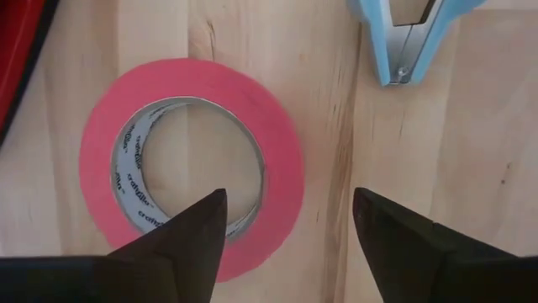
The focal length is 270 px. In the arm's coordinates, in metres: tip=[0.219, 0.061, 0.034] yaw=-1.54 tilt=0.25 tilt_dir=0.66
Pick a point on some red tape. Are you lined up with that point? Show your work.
Red tape: pixel (192, 164)
Spot straight below the gripper: (296, 185)
Gap right in the picture ≈ -0.062 m
Gap up in the picture ≈ 0.003 m
Picture right, in the arm's axes = (cos(yaw), sin(yaw)) = (cos(-1.54), sin(-1.54)) = (0.031, -1.000)
Picture up, in the arm's axes = (-sin(yaw), cos(yaw)) = (1.000, 0.031)
Move = gap right × picture right + gap up × picture up = -0.062 × (0.031, -1.000) + 0.003 × (1.000, 0.031) = (0.001, 0.062) m
Target = tip + move = (0.219, 0.061) + (0.001, 0.062) = (0.220, 0.123) m
Distance to move = √(0.001² + 0.062²) = 0.062 m
Lined up (within 0.02 m)? 0.062 ≥ 0.02, so no
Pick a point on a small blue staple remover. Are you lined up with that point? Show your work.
Small blue staple remover: pixel (409, 34)
Spot straight below the gripper: (296, 185)
Gap right in the picture ≈ 0.049 m
Gap up in the picture ≈ 0.069 m
Picture right, in the arm's axes = (cos(yaw), sin(yaw)) = (cos(-1.54), sin(-1.54)) = (0.031, -1.000)
Picture up, in the arm's axes = (-sin(yaw), cos(yaw)) = (1.000, 0.031)
Move = gap right × picture right + gap up × picture up = 0.049 × (0.031, -1.000) + 0.069 × (1.000, 0.031) = (0.071, -0.047) m
Target = tip + move = (0.219, 0.061) + (0.071, -0.047) = (0.290, 0.014) m
Distance to move = √(0.071² + (-0.047)²) = 0.085 m
Lined up (within 0.02 m)? 0.085 ≥ 0.02, so no
